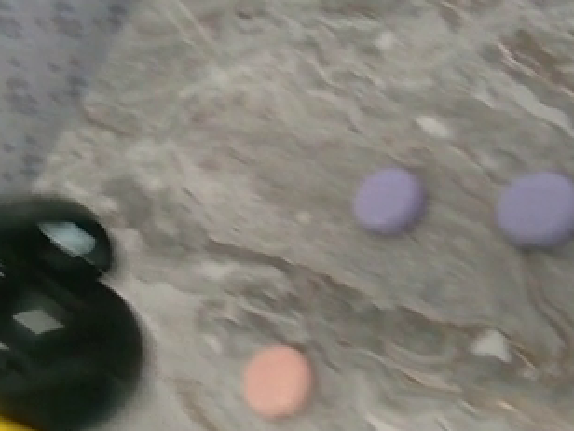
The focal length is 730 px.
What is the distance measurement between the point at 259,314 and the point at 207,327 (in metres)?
0.05

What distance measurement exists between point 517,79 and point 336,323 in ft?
0.70

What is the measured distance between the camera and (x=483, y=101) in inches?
20.98

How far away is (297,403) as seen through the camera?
1.499 ft

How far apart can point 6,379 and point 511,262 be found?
14.72 inches

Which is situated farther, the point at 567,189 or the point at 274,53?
the point at 274,53

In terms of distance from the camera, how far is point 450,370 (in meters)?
0.43

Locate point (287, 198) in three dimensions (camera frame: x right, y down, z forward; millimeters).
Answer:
(0, -12, 575)

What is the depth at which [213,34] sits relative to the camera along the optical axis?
75.1 cm

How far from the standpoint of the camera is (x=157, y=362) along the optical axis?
54.8cm

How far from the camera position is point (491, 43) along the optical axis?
559 mm

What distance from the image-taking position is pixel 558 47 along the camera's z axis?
52.7 cm

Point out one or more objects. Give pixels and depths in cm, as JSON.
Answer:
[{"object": "pink disc", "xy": [276, 381], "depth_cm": 46.6}, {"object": "case", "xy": [21, 327], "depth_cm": 13.6}]

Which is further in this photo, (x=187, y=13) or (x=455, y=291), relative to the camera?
(x=187, y=13)

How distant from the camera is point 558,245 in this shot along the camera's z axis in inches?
17.53

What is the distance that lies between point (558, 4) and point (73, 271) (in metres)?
0.50

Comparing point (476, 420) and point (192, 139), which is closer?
point (476, 420)

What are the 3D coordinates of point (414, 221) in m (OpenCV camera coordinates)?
(0.085, 0.004, 0.498)
